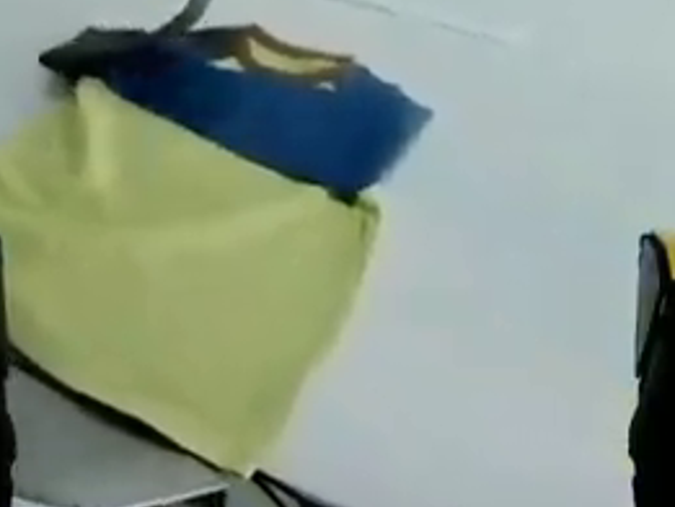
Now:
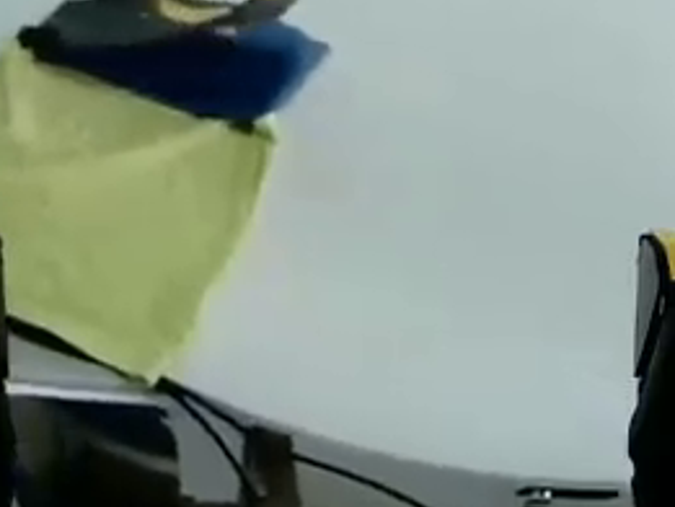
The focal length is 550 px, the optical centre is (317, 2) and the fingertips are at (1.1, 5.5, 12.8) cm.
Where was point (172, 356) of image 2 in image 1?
[269, 449]
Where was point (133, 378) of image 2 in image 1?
[226, 473]
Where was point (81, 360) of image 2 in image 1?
[172, 452]
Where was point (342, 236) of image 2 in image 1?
[449, 324]
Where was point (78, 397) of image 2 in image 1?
[170, 497]
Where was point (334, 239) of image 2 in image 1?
[441, 327]
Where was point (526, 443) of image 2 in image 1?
out of view
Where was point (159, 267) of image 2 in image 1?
[254, 351]
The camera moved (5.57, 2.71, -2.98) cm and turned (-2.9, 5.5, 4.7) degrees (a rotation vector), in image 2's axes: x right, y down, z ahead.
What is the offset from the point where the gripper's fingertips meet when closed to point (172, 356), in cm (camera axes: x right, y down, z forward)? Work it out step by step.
Match in image 1: (269, 449)
Lens distortion: too large to triangulate
Depth by eye ≈ 26.8 cm
Right of the camera ≈ -8.6 cm
Down from the camera ≈ 20.9 cm
Offset = (right, down, depth) − fingertips = (-8.6, 20.9, 26.8) − (1.1, 5.5, 12.8) = (-9.7, 15.4, 14.0) cm
Between the fingers? no
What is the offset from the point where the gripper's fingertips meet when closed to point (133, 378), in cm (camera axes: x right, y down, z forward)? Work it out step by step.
Match in image 1: (226, 473)
Lens distortion: too large to triangulate
Depth by eye ≈ 24.7 cm
Right of the camera ≈ -10.5 cm
Down from the camera ≈ 21.5 cm
Offset = (right, down, depth) − fingertips = (-10.5, 21.5, 24.7) − (1.1, 5.5, 12.8) = (-11.6, 16.0, 11.9) cm
Between the fingers? no
